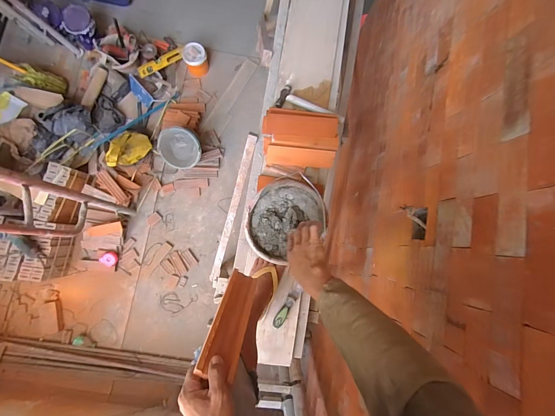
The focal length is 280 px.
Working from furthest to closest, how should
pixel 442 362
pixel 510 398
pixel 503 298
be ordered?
pixel 442 362 → pixel 503 298 → pixel 510 398

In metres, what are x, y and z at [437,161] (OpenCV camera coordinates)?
(0.450, -0.131, 0.778)

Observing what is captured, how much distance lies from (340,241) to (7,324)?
2.140 m

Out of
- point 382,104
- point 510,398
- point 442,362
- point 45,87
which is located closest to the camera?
point 510,398

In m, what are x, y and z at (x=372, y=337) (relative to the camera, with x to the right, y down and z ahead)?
(0.125, 0.171, 0.364)

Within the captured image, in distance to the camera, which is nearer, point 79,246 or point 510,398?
point 510,398

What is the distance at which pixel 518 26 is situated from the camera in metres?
0.572

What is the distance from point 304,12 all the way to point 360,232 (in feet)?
3.054

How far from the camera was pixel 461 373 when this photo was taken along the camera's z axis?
57.3cm

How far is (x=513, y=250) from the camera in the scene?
51.0cm

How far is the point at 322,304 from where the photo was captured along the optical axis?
0.456 meters

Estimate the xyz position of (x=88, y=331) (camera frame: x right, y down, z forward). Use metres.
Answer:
(-1.218, 0.796, 1.779)

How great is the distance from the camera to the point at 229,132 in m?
2.032

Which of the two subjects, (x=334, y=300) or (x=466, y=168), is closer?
(x=334, y=300)

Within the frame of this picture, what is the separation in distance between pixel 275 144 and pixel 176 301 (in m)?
1.393

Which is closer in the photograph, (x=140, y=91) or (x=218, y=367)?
(x=218, y=367)

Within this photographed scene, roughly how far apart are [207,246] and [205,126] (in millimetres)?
852

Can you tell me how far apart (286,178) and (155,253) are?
4.650 ft

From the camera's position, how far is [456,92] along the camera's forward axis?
74.1cm

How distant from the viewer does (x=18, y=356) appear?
1.725 meters

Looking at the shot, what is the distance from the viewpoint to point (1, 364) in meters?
1.699

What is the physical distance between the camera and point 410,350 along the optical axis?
1.111ft

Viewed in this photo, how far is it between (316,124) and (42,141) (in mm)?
1824
